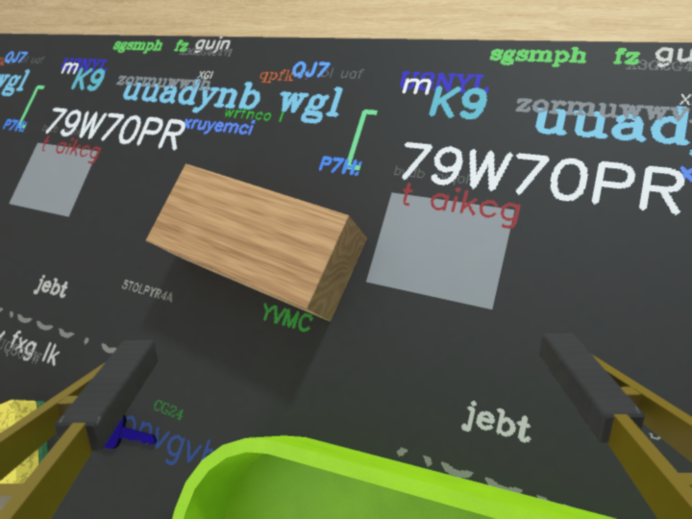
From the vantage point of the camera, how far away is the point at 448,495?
0.20 m

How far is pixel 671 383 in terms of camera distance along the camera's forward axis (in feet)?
0.73

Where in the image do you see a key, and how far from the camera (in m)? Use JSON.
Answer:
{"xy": [128, 435], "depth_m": 0.303}

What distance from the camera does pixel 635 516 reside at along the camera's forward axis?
21.3 centimetres

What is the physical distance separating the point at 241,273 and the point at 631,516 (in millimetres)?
220

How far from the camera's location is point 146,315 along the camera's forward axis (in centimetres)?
33.0

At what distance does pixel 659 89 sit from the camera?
0.874 ft

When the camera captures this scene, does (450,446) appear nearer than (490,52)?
Yes

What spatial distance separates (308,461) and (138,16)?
198.2 cm

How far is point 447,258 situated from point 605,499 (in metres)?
0.14

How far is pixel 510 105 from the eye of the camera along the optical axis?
0.957 feet

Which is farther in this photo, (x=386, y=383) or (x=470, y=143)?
(x=470, y=143)

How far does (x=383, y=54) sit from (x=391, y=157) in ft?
0.27

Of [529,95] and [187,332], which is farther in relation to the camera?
[187,332]

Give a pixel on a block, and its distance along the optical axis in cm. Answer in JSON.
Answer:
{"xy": [260, 239], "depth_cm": 27.5}

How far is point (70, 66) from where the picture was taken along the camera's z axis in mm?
441

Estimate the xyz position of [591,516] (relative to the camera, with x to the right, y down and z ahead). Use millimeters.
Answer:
(105, 109, 207)

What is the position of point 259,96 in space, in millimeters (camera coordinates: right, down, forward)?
(-63, -120, 357)

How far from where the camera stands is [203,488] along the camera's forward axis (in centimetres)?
24.2
